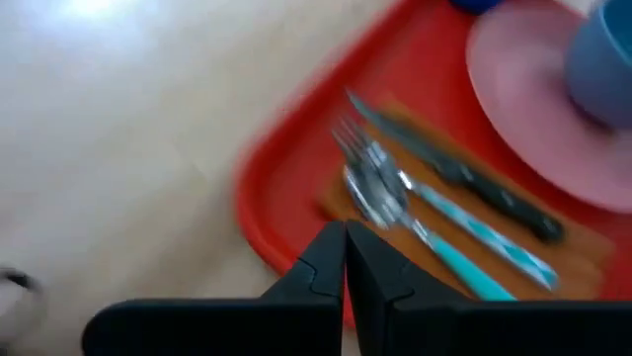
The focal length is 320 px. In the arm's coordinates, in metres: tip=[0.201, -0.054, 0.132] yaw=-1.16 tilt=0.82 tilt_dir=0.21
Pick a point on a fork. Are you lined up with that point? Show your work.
Fork: at (531, 266)
Where the gripper would land if it went straight down: (292, 288)
Offset right in the image ≈ 0.188 m
Offset up in the image ≈ 0.019 m
Image right, in the arm's axes = (cos(yaw), sin(yaw)) = (cos(-1.16), sin(-1.16)) = (0.399, -0.917)
Image up, in the arm's axes = (-sin(yaw), cos(yaw)) = (0.917, 0.399)
Move = offset right × image right + offset up × image up = 0.188 × (0.399, -0.917) + 0.019 × (0.917, 0.399) = (0.092, -0.165) m
Goal = tip + move = (0.201, -0.054) + (0.092, -0.165) = (0.293, -0.219) m
Length of the move = √(0.092² + (-0.165)²) = 0.189 m
Lined up (within 0.02 m)? 0.189 ≥ 0.02, so no
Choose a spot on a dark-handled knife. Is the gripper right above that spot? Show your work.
Dark-handled knife: at (452, 169)
Where the gripper would land if it went straight down: (292, 288)
Offset right in the image ≈ 0.133 m
Offset up in the image ≈ 0.100 m
Image right, in the arm's axes = (cos(yaw), sin(yaw)) = (cos(-1.16), sin(-1.16)) = (0.399, -0.917)
Image up, in the arm's axes = (-sin(yaw), cos(yaw)) = (0.917, 0.399)
Move = offset right × image right + offset up × image up = 0.133 × (0.399, -0.917) + 0.100 × (0.917, 0.399) = (0.145, -0.082) m
Goal = tip + move = (0.201, -0.054) + (0.145, -0.082) = (0.346, -0.136) m
Length of the move = √(0.145² + (-0.082)²) = 0.167 m
Lined up (within 0.02 m)? 0.167 ≥ 0.02, so no
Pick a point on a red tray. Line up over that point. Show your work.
Red tray: at (402, 64)
Where the gripper would land if it went straight down: (292, 288)
Offset right in the image ≈ 0.109 m
Offset up in the image ≈ 0.232 m
Image right, in the arm's axes = (cos(yaw), sin(yaw)) = (cos(-1.16), sin(-1.16)) = (0.399, -0.917)
Image up, in the arm's axes = (-sin(yaw), cos(yaw)) = (0.917, 0.399)
Move = offset right × image right + offset up × image up = 0.109 × (0.399, -0.917) + 0.232 × (0.917, 0.399) = (0.256, -0.007) m
Goal = tip + move = (0.201, -0.054) + (0.256, -0.007) = (0.457, -0.061) m
Length of the move = √(0.256² + (-0.007)²) = 0.256 m
Lined up before the move (within 0.02 m)? 0.256 ≥ 0.02, so no
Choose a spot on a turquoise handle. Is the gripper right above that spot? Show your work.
Turquoise handle: at (481, 283)
Where the gripper would land if it went straight down: (292, 288)
Offset right in the image ≈ 0.141 m
Offset up in the image ≈ 0.005 m
Image right, in the arm's axes = (cos(yaw), sin(yaw)) = (cos(-1.16), sin(-1.16)) = (0.399, -0.917)
Image up, in the arm's axes = (-sin(yaw), cos(yaw)) = (0.917, 0.399)
Move = offset right × image right + offset up × image up = 0.141 × (0.399, -0.917) + 0.005 × (0.917, 0.399) = (0.061, -0.127) m
Goal = tip + move = (0.201, -0.054) + (0.061, -0.127) = (0.262, -0.181) m
Length of the move = √(0.061² + (-0.127)²) = 0.141 m
Lined up (within 0.02 m)? 0.141 ≥ 0.02, so no
